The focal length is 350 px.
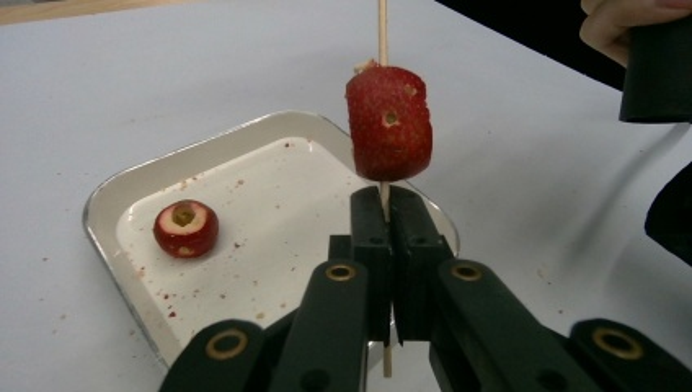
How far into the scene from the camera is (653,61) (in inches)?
5.19

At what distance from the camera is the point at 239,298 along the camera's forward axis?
0.542 ft

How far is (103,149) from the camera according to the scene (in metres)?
0.221

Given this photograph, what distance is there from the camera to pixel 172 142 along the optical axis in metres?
0.233

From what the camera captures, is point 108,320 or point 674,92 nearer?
point 674,92

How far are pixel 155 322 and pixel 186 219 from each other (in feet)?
0.161

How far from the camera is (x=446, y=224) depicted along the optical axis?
19.5 centimetres

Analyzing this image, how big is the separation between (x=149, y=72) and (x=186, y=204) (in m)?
0.171

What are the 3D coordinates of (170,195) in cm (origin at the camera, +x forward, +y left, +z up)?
(20.1, 9.9, 0.0)

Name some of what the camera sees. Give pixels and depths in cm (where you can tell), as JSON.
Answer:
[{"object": "tray", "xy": [204, 147], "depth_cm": 21.1}, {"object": "thin wooden skewer", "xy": [381, 25]}]

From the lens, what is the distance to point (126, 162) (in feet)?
0.708

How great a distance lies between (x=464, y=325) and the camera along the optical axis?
0.054 m

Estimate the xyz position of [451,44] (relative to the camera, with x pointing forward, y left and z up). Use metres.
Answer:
(0.409, -0.124, 0.175)

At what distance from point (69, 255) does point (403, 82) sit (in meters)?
0.183

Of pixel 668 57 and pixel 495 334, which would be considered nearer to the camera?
pixel 495 334

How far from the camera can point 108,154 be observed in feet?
0.717

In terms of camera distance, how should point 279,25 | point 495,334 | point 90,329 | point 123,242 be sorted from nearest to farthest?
point 495,334, point 90,329, point 123,242, point 279,25

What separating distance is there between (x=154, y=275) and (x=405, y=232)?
0.142 meters
